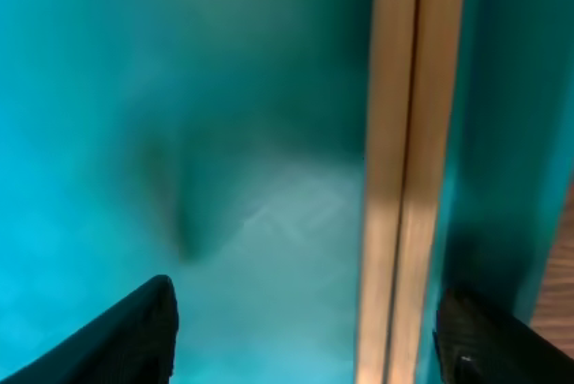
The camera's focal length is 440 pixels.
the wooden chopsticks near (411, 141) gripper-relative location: 2.0cm right / 3.7cm up / 0.2cm forward
